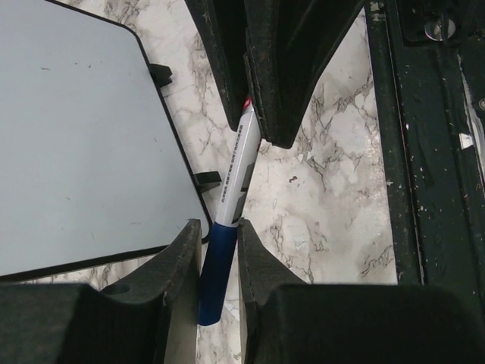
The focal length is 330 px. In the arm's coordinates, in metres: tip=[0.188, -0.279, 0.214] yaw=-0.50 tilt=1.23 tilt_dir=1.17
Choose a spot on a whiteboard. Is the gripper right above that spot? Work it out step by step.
Whiteboard: pixel (64, 189)
Where the gripper would land: (275, 268)
Error right in the picture ≈ -0.143 m
Error up in the picture ≈ 0.049 m
Picture right, in the arm's axes = (cos(yaw), sin(yaw)) = (cos(-0.50), sin(-0.50)) = (0.878, -0.479)
Picture up, in the arm's axes = (-sin(yaw), cos(yaw)) = (0.479, 0.878)
Move = error right * picture right + error up * picture up = -0.143 * (0.878, -0.479) + 0.049 * (0.479, 0.878) = (-0.102, 0.112) m
New position = tip + move = (0.188, -0.279) + (-0.102, 0.112) = (0.086, -0.167) m
Distance to move = sqrt((-0.102)^2 + 0.112^2) = 0.151 m
Lined up (within 0.02 m)? 0.151 >= 0.02, so no
